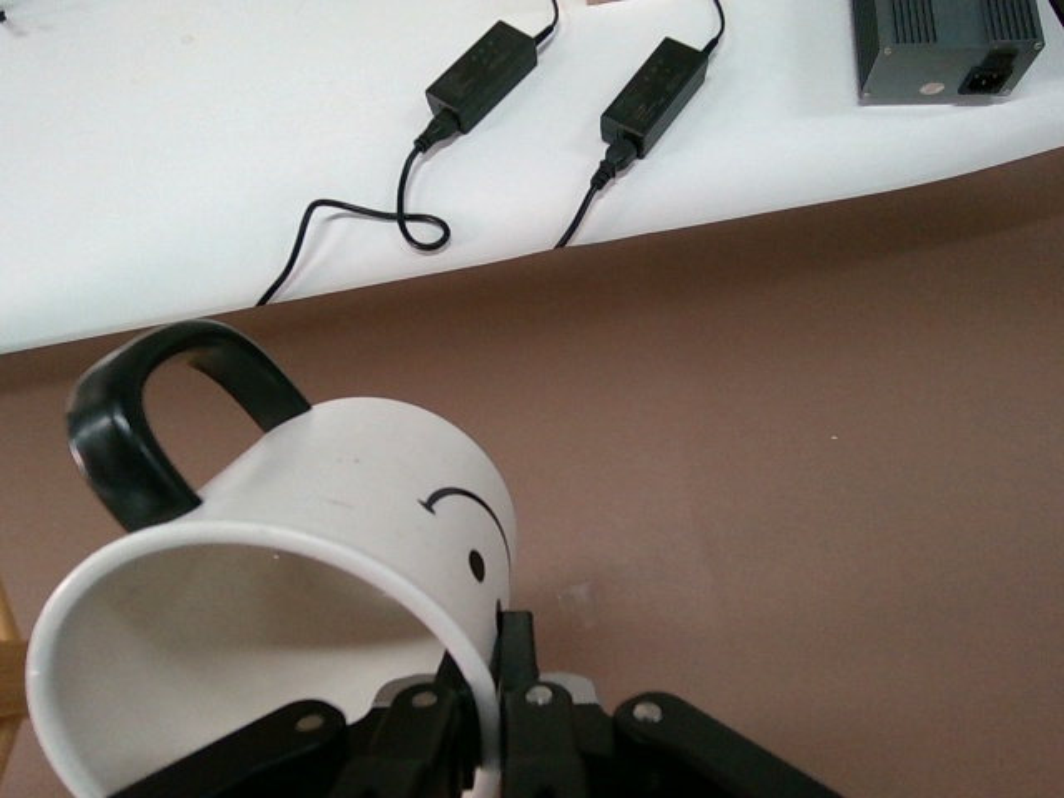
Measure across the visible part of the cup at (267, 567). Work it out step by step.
Real size ≈ 8.8 cm
Opposite edges: (94, 554), (510, 587)
Size in pixels = √((510 − 94)² + (587 − 554)²) = 417 px
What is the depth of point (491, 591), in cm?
14.9
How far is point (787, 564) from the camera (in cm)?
43.2
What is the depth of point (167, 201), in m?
0.611
